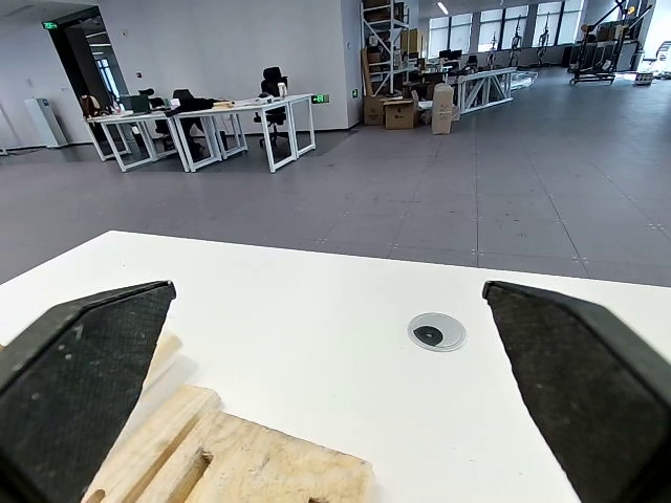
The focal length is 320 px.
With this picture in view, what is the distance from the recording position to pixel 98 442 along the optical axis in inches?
2.68

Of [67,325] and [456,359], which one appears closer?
[67,325]

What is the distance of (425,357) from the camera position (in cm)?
30.5

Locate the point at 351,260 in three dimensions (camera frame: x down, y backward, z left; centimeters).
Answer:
(-1.8, -46.9, -3.0)

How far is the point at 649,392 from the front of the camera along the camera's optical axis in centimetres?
5.0

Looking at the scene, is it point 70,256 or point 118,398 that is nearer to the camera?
point 118,398

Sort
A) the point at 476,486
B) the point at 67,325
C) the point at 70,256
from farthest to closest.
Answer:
the point at 70,256, the point at 476,486, the point at 67,325

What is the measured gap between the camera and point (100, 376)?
69 millimetres

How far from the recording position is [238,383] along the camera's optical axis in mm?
313

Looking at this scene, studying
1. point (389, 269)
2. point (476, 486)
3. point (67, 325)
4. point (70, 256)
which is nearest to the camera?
point (67, 325)

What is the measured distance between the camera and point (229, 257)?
53.1 cm

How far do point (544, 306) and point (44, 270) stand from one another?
76.7cm

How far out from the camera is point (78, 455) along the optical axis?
0.202 feet

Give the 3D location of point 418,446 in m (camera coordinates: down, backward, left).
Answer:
(0.130, -0.238, -0.066)

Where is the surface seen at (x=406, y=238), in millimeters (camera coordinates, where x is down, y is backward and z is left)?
(-216, -2018, -478)

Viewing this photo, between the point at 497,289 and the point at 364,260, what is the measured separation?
1.239ft

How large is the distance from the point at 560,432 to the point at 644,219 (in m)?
2.531

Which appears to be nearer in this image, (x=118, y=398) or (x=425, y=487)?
(x=118, y=398)

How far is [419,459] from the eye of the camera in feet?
0.755

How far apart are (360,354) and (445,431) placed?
0.335 ft

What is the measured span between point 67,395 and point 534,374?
0.321ft

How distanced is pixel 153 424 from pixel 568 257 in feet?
6.401

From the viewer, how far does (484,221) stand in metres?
2.060
